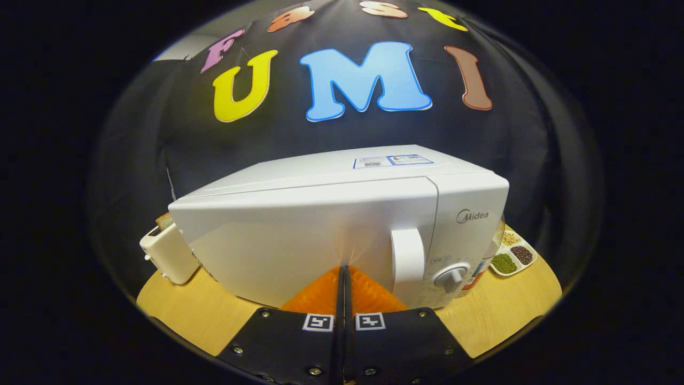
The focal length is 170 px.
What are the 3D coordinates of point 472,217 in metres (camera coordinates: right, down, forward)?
(0.092, 0.015, 0.104)

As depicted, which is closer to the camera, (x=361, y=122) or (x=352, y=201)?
(x=352, y=201)

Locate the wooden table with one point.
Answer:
(187, 313)

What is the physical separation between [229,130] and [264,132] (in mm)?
159

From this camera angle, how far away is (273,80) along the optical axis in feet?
1.298

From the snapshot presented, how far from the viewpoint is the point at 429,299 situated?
0.169 meters

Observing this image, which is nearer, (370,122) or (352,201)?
(352,201)

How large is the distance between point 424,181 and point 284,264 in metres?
0.143

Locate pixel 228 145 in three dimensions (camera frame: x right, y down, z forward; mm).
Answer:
(-419, -221, 490)

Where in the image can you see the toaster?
(169,252)

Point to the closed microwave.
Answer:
(342,224)

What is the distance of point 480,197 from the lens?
9.7cm

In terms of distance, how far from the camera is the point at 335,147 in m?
0.475

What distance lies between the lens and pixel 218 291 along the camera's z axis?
264 millimetres

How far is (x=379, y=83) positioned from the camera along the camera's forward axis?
0.370 metres

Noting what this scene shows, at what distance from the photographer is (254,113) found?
446mm

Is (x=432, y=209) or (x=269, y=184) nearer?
(x=432, y=209)

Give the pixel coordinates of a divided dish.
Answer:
(513, 253)

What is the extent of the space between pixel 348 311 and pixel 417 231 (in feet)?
0.244

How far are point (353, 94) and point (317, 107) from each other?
111mm

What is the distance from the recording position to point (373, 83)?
1.226 ft
